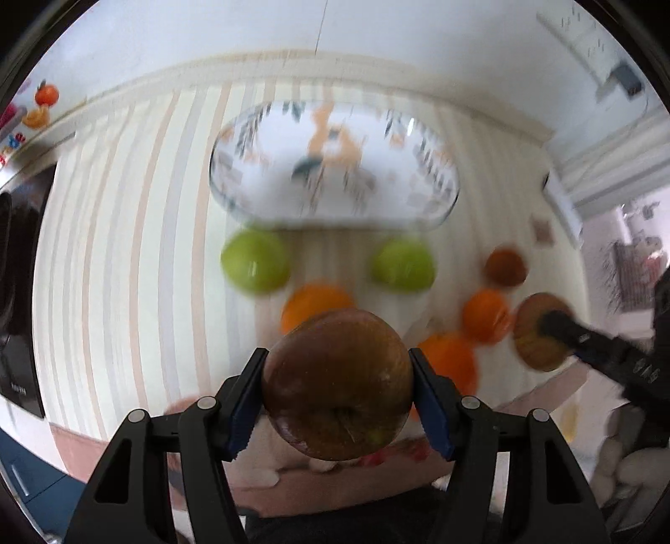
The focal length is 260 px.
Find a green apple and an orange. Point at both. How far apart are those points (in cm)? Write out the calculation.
Green apple: pixel (254, 257), depth ~ 21.4 cm
Orange: pixel (315, 299), depth ~ 22.0 cm
Difference across the image ~ 6.3 cm
Depth difference = 22.0 - 21.4 = 0.6 cm
Distance = sqrt(difference across the image**2 + depth difference**2) = sqrt(6.3**2 + 0.6**2) = 6.3 cm
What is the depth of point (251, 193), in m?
0.26
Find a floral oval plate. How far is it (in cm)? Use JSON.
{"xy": [289, 165], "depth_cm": 27.6}
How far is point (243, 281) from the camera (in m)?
0.21
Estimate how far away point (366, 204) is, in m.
0.29
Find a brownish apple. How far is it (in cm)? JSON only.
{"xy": [338, 380], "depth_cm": 8.4}
